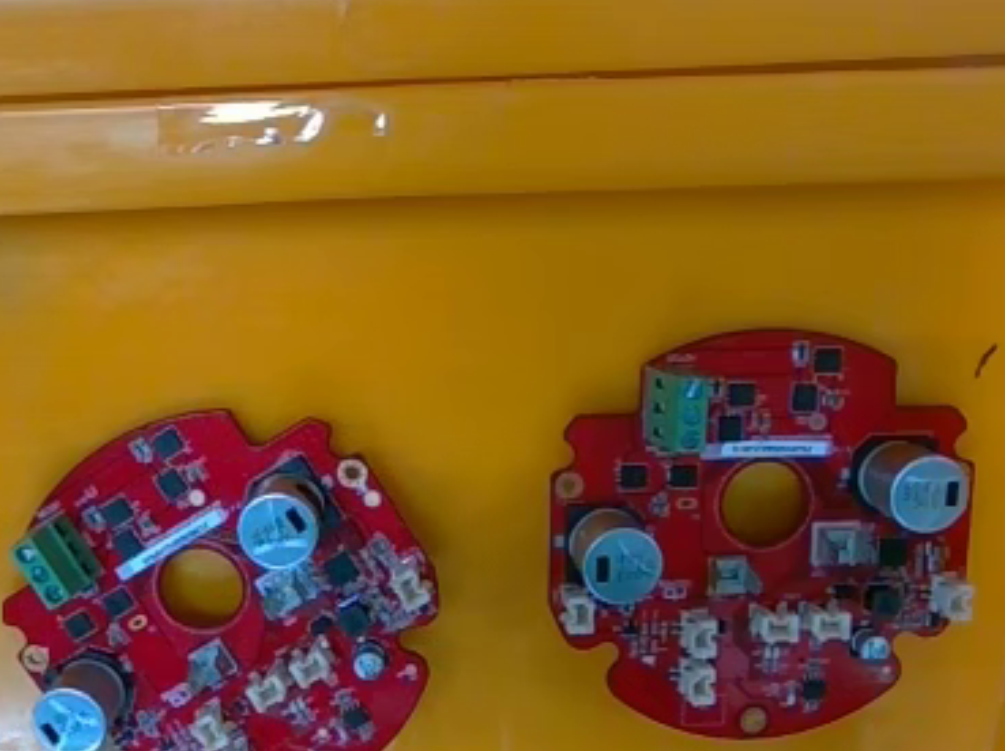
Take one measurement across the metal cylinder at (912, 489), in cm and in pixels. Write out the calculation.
Real size ≈ 1.6 cm
Edges: (899, 523), (928, 449)
Size in the image = √((928 - 899)² + (523 - 449)²) = 79 px
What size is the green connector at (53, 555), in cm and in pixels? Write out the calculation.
Real size ≈ 1.6 cm
Edges: (38, 529), (77, 595)
Size in the image = √((77 - 38)² + (595 - 529)²) = 77 px
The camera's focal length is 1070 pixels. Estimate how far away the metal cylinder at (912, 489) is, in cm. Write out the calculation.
Distance from the camera = focal length · real size / size in the image = 1070 · 1.6 / 79 = 21.7 cm
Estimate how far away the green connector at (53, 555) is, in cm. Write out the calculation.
Distance from the camera = focal length · real size / size in the image = 1070 · 1.6 / 77 = 22.2 cm
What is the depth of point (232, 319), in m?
0.220
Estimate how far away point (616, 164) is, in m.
0.147
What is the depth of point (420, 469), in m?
0.231
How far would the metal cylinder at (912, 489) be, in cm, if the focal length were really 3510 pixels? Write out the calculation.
Distance from the camera = focal length · real size / size in the image = 3510 · 1.6 / 79 = 71.1 cm
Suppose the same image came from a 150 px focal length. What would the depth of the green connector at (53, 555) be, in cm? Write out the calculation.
Distance from the camera = focal length · real size / size in the image = 150 · 1.6 / 77 = 3.1 cm
